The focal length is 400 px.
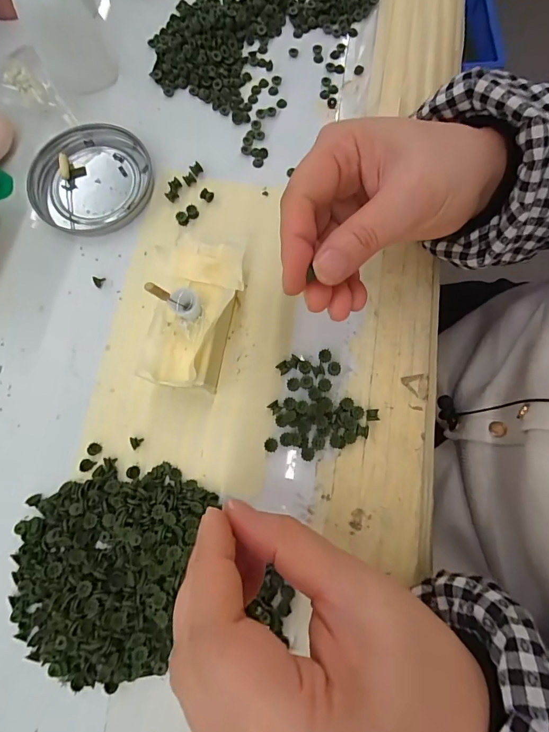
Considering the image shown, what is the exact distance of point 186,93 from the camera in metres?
0.276

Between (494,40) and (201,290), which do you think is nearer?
(201,290)

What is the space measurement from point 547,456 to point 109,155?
1.079 ft

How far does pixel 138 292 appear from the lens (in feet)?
0.842

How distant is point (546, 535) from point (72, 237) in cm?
32.4

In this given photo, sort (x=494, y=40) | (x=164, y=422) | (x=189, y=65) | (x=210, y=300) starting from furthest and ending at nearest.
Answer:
(x=494, y=40)
(x=189, y=65)
(x=164, y=422)
(x=210, y=300)

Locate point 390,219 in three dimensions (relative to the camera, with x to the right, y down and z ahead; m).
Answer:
(0.050, -0.064, 0.166)

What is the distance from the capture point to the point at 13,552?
23.4cm

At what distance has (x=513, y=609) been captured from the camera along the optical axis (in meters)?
0.166

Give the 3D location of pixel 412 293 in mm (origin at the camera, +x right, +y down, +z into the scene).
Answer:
(87, -47, 246)

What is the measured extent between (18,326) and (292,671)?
23.7 centimetres

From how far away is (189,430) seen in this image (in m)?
0.242

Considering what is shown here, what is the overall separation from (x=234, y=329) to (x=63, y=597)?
161mm

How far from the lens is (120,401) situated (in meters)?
0.247

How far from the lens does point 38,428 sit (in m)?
0.247

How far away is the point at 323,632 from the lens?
5.80 inches

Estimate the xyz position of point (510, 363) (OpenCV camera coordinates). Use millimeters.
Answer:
(170, -4, 282)

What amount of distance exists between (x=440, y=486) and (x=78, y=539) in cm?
25.8

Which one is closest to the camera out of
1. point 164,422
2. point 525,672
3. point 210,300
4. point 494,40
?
point 525,672

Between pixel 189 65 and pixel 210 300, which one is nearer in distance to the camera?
pixel 210 300

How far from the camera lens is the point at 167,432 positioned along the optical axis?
0.242m

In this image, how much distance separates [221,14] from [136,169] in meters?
0.134

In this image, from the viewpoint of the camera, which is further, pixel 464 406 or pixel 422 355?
pixel 464 406
